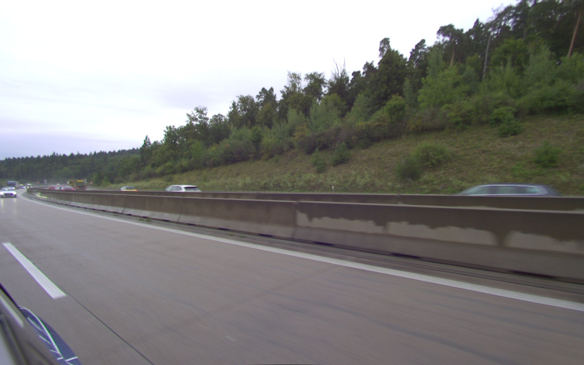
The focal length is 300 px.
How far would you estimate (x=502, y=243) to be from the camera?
5.09 meters

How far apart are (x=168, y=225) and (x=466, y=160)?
89.2ft

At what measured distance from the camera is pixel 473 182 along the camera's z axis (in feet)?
84.2

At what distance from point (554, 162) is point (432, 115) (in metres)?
13.9

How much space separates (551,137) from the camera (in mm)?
26042

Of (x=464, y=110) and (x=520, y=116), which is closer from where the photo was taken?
(x=520, y=116)

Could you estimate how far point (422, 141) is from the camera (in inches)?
1367

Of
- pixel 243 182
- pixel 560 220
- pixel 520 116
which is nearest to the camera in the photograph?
pixel 560 220

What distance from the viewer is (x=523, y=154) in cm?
2576

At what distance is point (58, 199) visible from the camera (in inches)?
1097

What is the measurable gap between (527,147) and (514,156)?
150cm

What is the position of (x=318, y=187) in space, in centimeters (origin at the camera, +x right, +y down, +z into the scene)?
(369, 66, 3595)

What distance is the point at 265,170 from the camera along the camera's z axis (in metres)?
47.8

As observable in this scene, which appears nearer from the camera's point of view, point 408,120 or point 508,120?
point 508,120

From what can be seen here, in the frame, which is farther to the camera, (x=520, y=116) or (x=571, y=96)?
(x=520, y=116)

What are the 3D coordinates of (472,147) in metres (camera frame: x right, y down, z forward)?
(17.99, -3.17, 29.45)

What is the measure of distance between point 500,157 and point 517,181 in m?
3.69

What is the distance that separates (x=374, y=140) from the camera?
40264 millimetres

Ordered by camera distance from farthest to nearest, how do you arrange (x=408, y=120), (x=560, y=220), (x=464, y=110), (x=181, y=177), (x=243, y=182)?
(x=181, y=177) → (x=243, y=182) → (x=408, y=120) → (x=464, y=110) → (x=560, y=220)

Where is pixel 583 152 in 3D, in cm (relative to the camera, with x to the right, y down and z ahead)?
(2259, -217, 2315)

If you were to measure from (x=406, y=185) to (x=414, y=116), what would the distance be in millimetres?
11864

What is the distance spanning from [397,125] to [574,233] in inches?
1380

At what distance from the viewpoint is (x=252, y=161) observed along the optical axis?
175 feet
